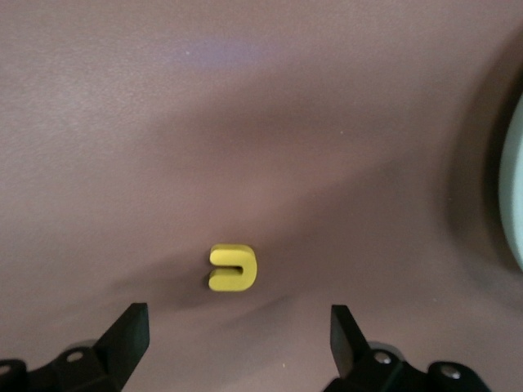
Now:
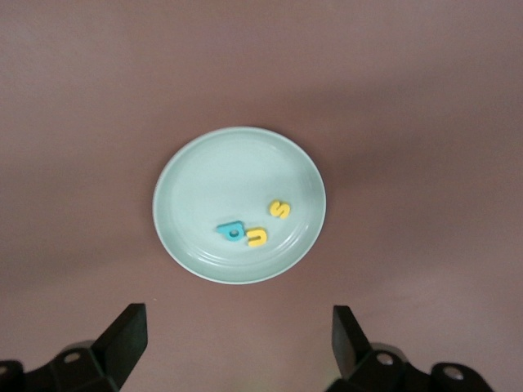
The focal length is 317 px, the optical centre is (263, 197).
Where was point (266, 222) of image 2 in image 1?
out of view
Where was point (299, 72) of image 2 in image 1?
out of view
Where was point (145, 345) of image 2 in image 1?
on the gripper
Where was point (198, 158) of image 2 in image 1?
out of view
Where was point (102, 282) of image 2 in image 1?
hidden
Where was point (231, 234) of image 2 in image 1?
out of view
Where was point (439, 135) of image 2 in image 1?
out of view
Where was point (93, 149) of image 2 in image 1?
[351, 58]
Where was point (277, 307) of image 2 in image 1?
out of view
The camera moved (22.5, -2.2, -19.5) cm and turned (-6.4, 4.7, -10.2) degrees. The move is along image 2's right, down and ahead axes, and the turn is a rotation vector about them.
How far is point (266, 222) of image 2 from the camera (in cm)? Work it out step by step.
Same point in image 1: out of view, so can't triangulate
Depth ≈ 39.7 cm
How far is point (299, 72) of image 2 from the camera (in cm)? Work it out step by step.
Same point in image 1: out of view, so can't triangulate
Depth ≈ 33.5 cm
